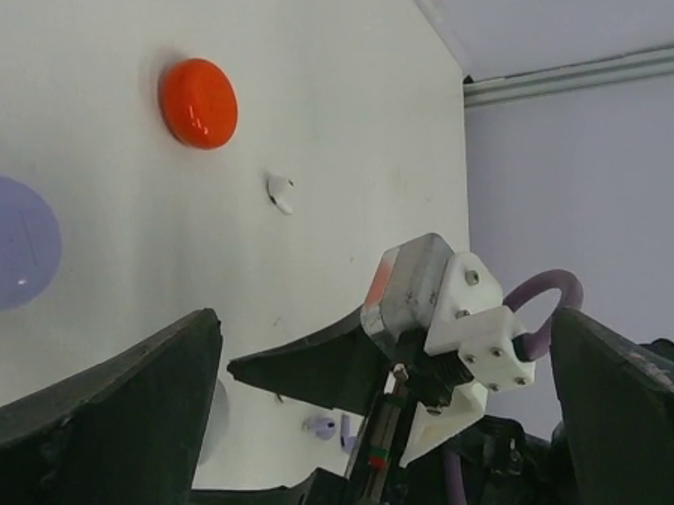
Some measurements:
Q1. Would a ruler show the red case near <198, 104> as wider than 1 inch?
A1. yes

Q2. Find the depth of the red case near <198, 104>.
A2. around 12.1 inches

